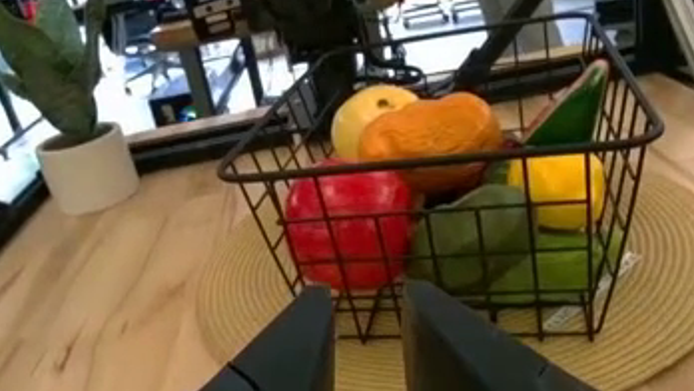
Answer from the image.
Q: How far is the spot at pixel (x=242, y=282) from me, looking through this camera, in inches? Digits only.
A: 19.3
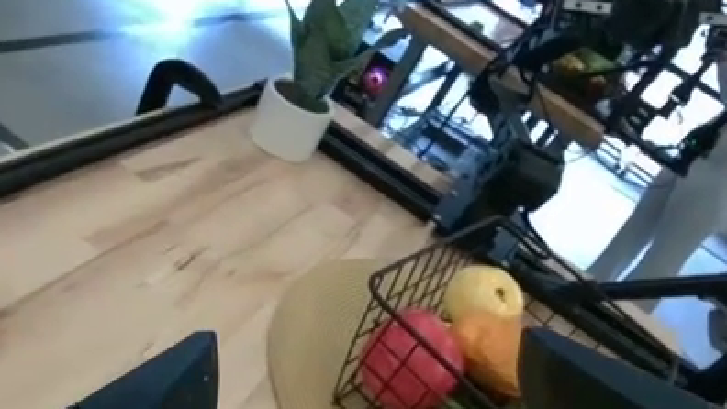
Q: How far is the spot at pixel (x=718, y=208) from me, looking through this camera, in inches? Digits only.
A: 83.1
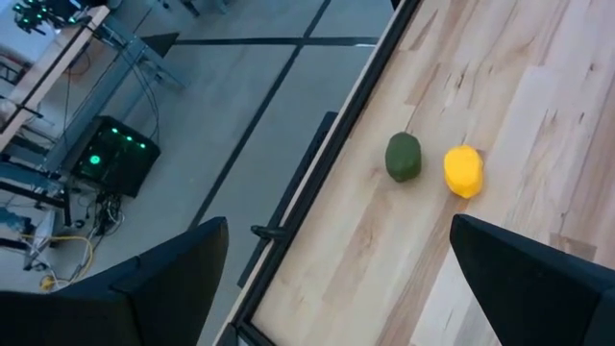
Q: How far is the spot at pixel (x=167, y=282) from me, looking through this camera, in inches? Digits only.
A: 2.8
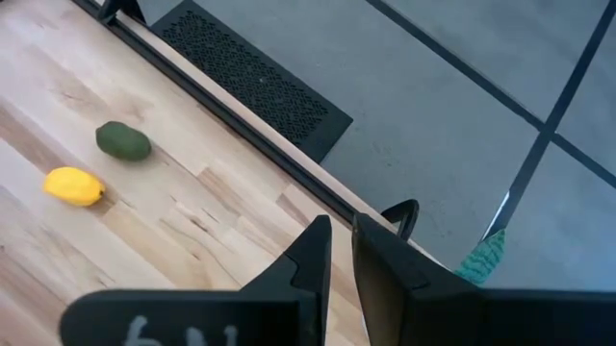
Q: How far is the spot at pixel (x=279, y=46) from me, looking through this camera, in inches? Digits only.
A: 63.3
